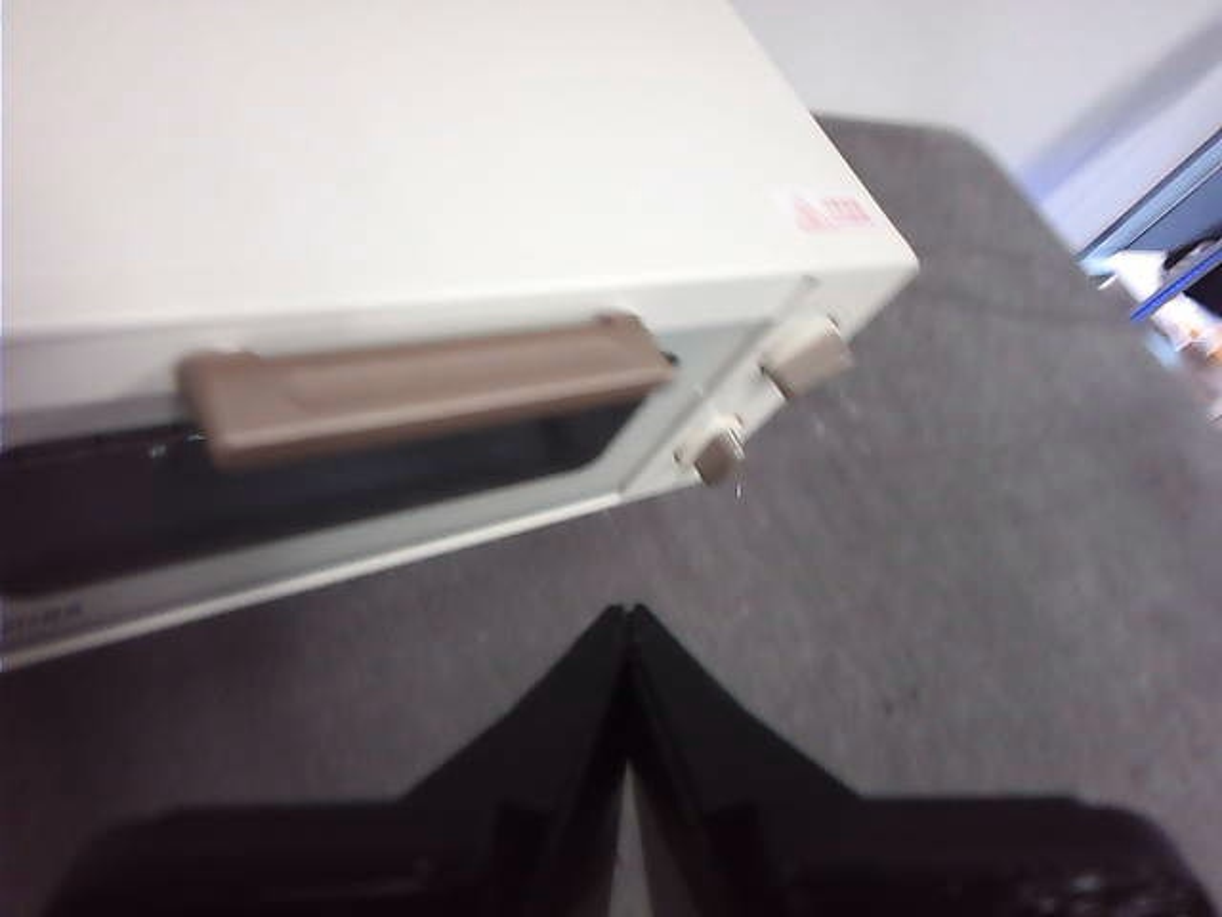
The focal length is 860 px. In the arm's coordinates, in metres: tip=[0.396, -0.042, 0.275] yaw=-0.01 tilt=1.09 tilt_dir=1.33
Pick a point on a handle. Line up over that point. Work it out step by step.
Handle: at (264, 409)
Going straight down, the gripper lands: below the picture
Error right in the picture ≈ -0.064 m
Error up in the picture ≈ 0.081 m
Picture right, in the arm's axes = (cos(yaw), sin(yaw)) = (cos(-0.01), sin(-0.01)) = (1.000, -0.010)
Picture up, in the arm's axes = (-sin(yaw), cos(yaw)) = (0.010, 1.000)
Move = error right * picture right + error up * picture up = -0.064 * (1.000, -0.010) + 0.081 * (0.010, 1.000) = (-0.063, 0.082) m
New position = tip + move = (0.396, -0.042) + (-0.063, 0.082) = (0.333, 0.040) m
Length of the move = sqrt((-0.063)^2 + 0.082^2) = 0.103 m
Already lined up (within 0.02 m)? 0.103 >= 0.02, so no
